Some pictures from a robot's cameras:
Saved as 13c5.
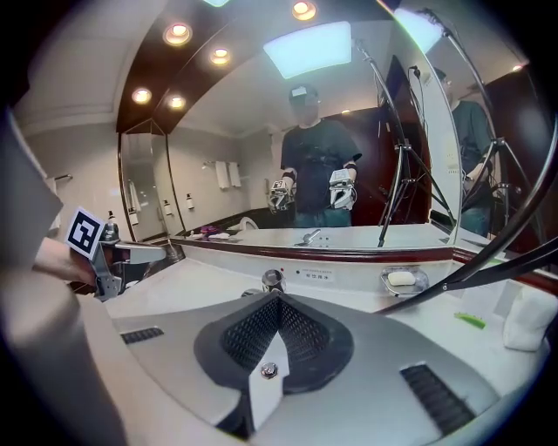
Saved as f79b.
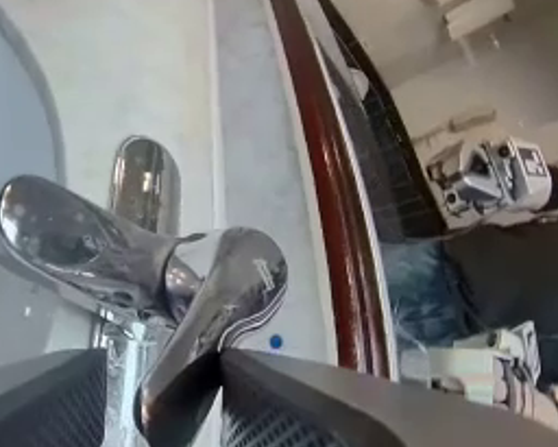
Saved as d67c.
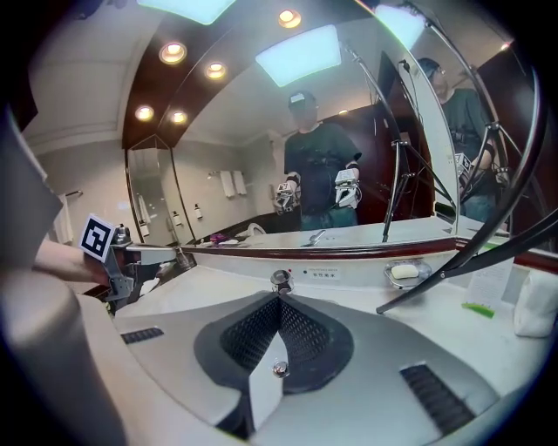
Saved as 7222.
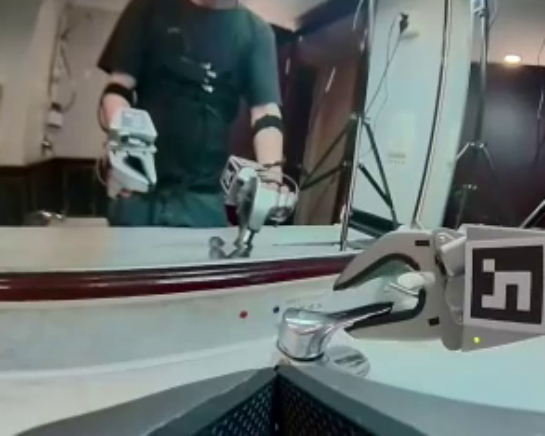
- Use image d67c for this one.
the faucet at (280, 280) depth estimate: 29.9 cm.
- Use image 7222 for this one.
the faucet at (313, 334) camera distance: 27.6 cm.
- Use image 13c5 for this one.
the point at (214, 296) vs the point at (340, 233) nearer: The point at (214, 296).
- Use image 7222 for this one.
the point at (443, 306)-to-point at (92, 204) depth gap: 166.4 cm.
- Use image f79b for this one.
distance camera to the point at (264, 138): 31.8 cm.
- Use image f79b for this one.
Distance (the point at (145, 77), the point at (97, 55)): 5.5 cm.
